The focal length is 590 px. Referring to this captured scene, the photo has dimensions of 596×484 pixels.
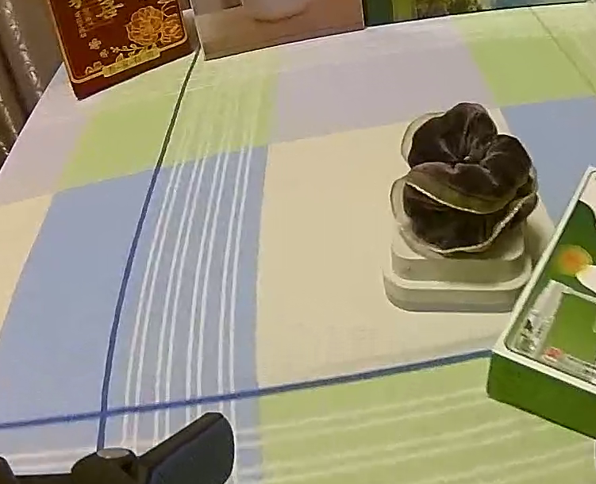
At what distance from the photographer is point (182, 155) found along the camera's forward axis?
36.9 centimetres

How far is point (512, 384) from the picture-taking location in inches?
7.73

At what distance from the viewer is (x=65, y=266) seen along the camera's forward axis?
315 mm

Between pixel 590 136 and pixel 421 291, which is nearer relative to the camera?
pixel 421 291

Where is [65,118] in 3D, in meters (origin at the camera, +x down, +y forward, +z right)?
(-0.098, 0.443, -0.189)

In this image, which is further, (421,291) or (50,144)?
(50,144)

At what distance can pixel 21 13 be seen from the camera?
123.6cm

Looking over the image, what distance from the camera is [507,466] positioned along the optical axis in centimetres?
18.9

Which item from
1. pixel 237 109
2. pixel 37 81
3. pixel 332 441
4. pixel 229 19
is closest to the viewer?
pixel 332 441

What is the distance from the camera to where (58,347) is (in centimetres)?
27.4

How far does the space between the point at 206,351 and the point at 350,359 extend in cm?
6.4

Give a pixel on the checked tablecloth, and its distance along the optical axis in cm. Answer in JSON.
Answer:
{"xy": [353, 107], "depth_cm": 37.1}

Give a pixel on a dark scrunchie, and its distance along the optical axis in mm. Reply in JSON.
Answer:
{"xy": [464, 190], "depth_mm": 208}

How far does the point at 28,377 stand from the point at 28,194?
0.156 m

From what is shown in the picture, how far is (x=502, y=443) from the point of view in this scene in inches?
7.70

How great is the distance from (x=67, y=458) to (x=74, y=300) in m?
0.091

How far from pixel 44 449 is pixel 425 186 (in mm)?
195

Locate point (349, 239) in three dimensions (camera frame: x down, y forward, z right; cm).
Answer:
(-0.1, 28.6, 2.5)

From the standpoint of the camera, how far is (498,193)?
206 mm
